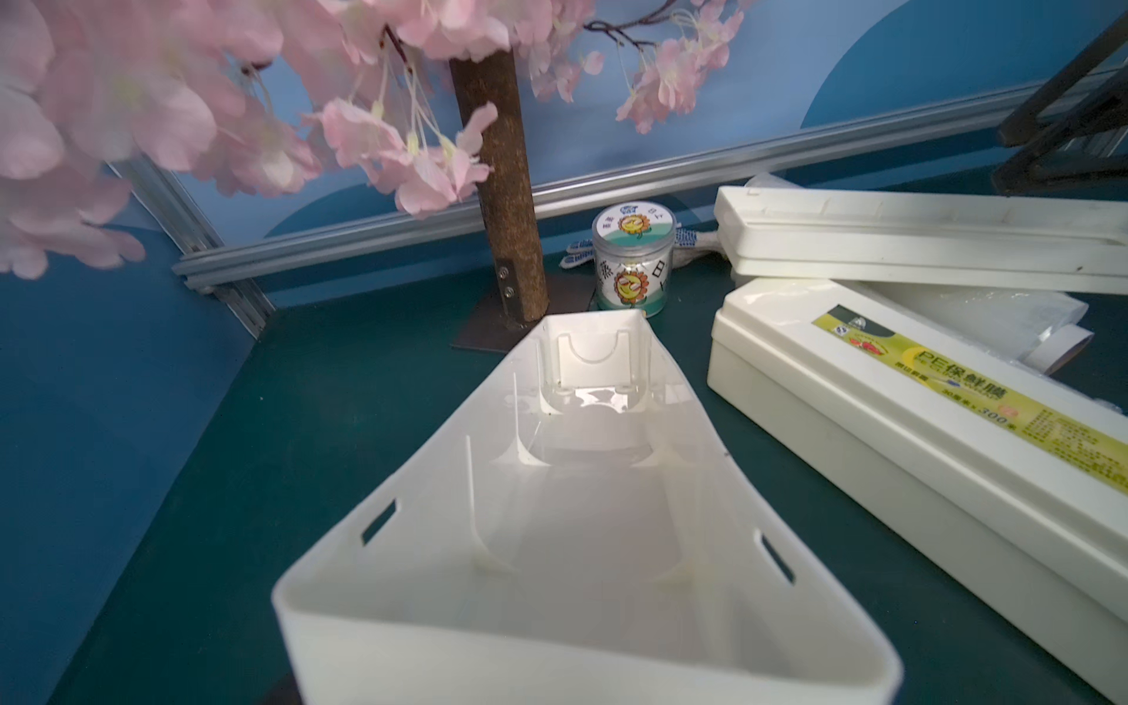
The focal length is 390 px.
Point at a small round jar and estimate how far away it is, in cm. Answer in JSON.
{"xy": [632, 228], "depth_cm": 38.7}
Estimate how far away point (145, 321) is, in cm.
40.8
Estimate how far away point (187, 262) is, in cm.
46.4
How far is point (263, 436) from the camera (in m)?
0.393
